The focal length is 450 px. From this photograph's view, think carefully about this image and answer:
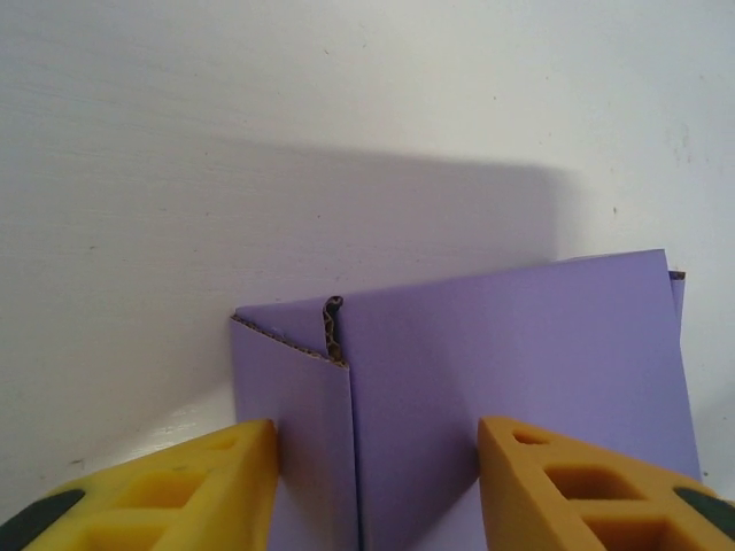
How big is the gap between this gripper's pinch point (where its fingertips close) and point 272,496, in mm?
24

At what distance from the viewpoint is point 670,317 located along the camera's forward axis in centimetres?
16.5

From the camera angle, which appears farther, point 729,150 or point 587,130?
point 729,150

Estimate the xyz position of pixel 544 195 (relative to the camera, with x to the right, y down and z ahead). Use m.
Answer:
(0.074, -0.032, 0.183)

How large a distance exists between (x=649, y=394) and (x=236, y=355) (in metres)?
0.135

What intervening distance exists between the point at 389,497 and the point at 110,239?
2.81 inches

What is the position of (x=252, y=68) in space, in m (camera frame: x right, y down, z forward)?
(-0.025, -0.047, 0.102)

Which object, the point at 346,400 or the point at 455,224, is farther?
the point at 455,224

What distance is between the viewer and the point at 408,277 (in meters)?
0.139

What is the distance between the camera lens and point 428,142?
139 mm

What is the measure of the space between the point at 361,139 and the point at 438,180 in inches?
1.27

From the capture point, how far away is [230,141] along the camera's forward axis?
0.100 meters

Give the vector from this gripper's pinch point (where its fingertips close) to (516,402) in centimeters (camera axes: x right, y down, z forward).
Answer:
(3.3, -0.5, 1.0)

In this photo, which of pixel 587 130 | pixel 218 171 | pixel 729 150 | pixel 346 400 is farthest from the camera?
pixel 729 150

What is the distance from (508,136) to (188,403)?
5.39 inches

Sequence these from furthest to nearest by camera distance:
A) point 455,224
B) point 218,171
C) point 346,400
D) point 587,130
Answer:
1. point 587,130
2. point 455,224
3. point 218,171
4. point 346,400

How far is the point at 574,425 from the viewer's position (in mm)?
118

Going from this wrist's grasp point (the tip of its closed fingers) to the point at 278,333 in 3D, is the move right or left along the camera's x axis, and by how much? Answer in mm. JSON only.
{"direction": "left", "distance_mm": 19}

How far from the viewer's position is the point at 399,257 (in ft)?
0.446

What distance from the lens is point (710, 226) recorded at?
1.056 feet

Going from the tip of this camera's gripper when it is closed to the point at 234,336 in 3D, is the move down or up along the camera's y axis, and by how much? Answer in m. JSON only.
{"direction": "up", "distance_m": 0.021}

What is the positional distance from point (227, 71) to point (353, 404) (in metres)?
0.076

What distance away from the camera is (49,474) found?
0.086 meters

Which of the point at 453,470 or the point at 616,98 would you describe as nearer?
the point at 453,470

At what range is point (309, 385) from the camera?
77 millimetres

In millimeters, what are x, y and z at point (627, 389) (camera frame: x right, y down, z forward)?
(83, 36, 140)

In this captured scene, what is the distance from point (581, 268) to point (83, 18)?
131 millimetres
